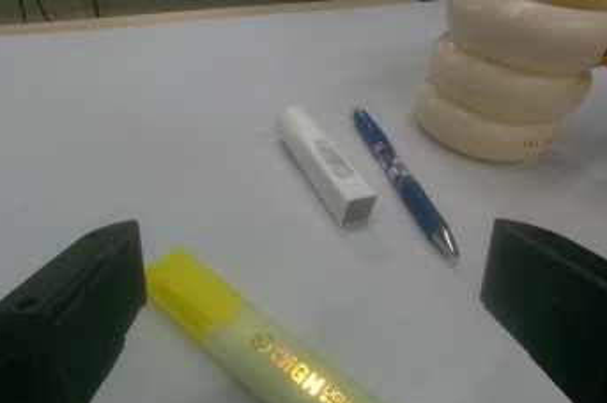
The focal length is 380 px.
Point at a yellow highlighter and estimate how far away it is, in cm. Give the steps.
Position in the image: (303, 387)
Edges: (246, 386), (287, 332)
Span in the image = √((287 − 246)² + (386 − 332)²) = 68 px
Real span ≈ 2.3 cm
Distance from the camera = focal length × real span ÷ span in the image = 380 × 2.3 ÷ 68 = 12.9 cm
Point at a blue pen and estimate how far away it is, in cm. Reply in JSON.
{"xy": [430, 221], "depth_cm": 20.2}
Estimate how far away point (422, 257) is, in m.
0.194
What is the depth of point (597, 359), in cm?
6.3
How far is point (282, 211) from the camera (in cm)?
20.8
